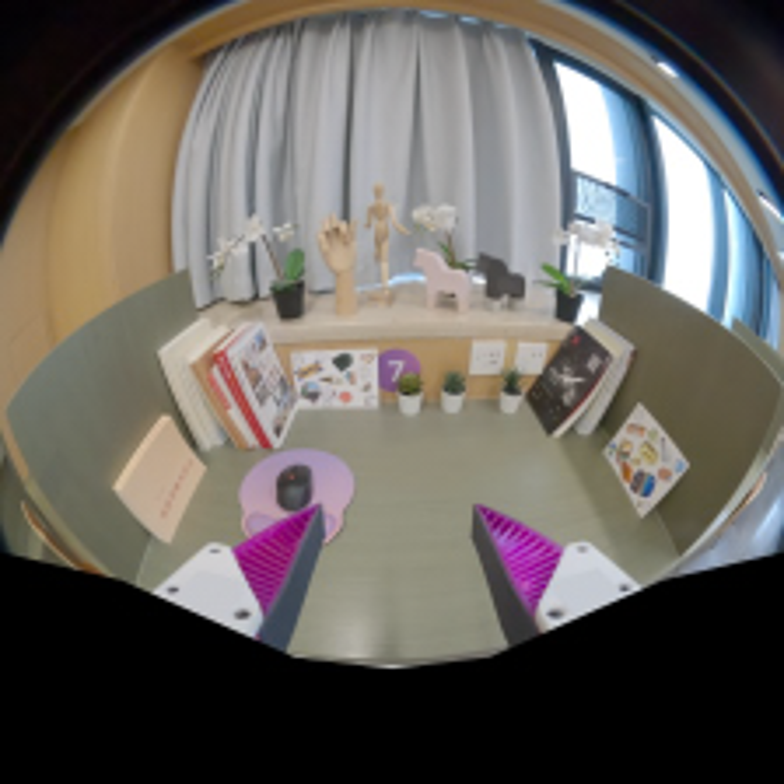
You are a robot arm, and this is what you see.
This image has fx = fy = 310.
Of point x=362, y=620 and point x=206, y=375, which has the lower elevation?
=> Point x=362, y=620 is lower.
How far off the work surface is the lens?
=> It's 449 mm up.
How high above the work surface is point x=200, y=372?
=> Its height is 205 mm.
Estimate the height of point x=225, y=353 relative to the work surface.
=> It's 238 mm up.
